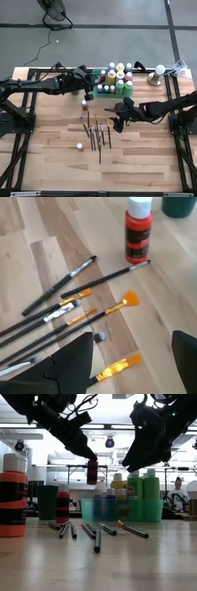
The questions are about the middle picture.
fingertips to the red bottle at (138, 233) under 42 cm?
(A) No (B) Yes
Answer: (B) Yes
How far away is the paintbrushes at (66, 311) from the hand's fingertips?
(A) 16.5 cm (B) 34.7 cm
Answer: (A) 16.5 cm
